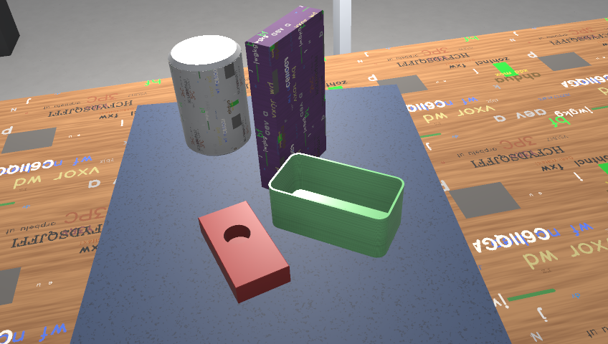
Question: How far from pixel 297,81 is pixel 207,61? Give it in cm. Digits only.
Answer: 9.8

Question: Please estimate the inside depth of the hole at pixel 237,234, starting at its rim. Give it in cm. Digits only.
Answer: 1.5

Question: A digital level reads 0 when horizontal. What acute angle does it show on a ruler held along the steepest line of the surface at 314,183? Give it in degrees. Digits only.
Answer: 90

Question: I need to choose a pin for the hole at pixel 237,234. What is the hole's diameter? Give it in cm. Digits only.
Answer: 2.3

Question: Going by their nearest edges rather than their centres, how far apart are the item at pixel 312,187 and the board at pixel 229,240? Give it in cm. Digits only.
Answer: 1.5

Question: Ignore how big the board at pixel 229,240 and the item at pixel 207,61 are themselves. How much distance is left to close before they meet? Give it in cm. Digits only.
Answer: 9.9

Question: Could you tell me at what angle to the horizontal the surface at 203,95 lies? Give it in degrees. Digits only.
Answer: 90

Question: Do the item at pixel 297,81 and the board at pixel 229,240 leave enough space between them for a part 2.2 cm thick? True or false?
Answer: true

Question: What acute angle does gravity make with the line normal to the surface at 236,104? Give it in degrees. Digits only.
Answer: 90

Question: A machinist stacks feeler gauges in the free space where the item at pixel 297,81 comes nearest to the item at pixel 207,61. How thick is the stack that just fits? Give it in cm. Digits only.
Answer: 5.6

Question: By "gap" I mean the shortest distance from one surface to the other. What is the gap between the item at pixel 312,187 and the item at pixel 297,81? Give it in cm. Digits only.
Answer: 0.6

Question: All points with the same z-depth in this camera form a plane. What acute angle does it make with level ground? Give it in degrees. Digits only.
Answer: 51

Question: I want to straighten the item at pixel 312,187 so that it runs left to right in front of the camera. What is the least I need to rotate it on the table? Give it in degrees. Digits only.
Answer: 25

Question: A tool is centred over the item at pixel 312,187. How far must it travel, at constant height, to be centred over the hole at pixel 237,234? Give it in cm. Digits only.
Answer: 9.3

